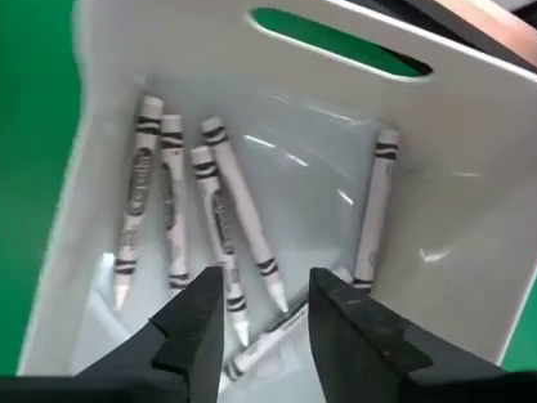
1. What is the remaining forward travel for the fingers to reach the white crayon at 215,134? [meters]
Roughly 0.084 m.
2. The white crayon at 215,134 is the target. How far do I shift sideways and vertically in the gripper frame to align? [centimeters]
1.9 cm left, 2.6 cm up.
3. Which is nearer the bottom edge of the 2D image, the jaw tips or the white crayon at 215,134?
The jaw tips.
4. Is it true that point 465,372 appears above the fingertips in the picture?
No.
